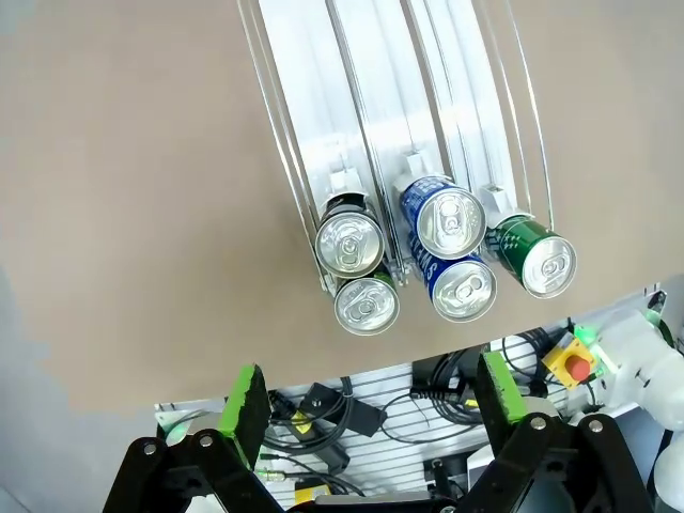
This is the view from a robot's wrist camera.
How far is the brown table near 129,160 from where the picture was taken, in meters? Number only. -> 0.388
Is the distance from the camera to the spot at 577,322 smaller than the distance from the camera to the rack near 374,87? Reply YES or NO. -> NO
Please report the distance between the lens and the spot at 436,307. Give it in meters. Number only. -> 0.286
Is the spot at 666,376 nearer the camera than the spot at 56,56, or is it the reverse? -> spot at 56,56
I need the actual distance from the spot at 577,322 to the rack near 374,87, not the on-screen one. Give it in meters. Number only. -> 0.553
